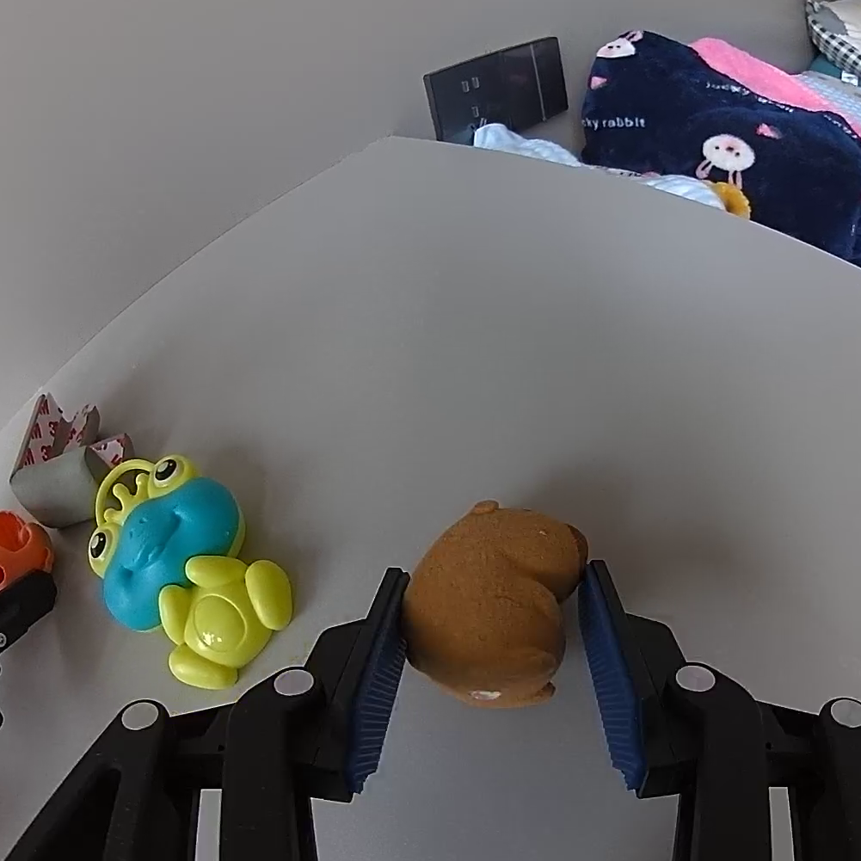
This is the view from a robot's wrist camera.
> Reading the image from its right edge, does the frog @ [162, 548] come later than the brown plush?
yes
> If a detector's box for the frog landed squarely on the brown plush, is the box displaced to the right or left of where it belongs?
right
